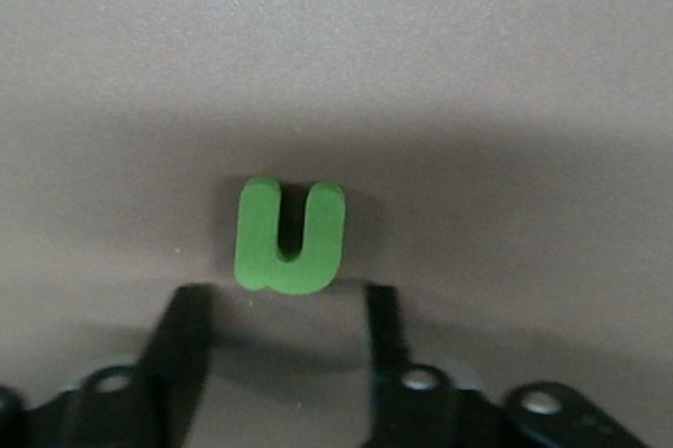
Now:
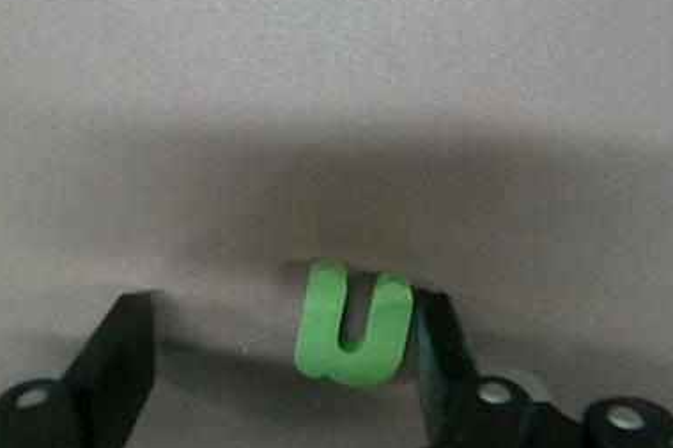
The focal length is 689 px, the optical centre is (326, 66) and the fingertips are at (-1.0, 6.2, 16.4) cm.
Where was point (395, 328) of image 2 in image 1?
[329, 234]
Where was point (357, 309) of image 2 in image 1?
[292, 220]
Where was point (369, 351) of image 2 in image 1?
[306, 259]
